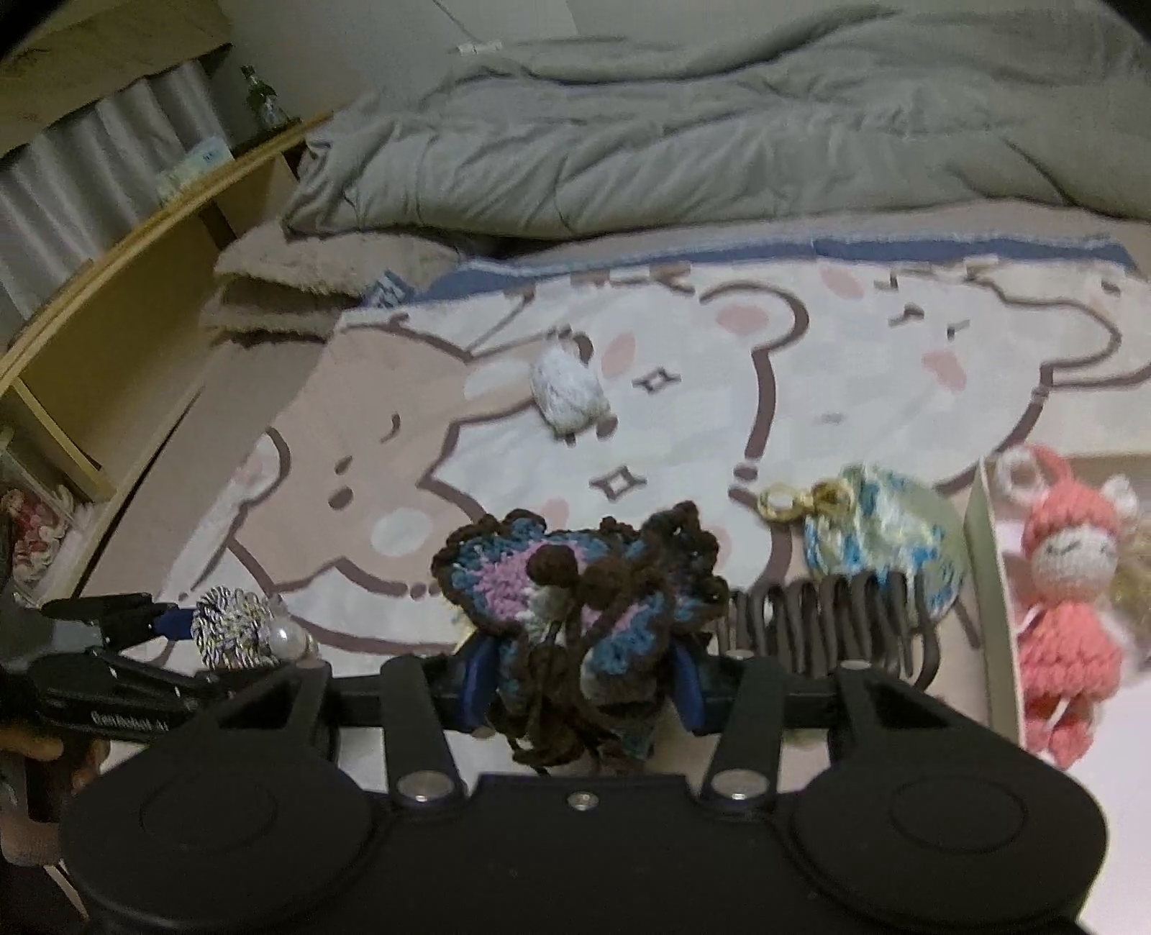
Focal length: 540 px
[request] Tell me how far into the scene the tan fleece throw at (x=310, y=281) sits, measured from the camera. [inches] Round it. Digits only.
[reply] 25
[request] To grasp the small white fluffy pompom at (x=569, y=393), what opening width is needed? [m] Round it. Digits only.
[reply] 0.05
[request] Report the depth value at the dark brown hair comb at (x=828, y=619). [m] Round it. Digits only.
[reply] 0.20
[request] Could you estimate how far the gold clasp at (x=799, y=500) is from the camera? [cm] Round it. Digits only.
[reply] 26
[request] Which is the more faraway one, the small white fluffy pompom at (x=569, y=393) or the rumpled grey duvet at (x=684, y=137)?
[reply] rumpled grey duvet
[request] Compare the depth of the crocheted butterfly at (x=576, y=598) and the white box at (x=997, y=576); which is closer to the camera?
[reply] crocheted butterfly
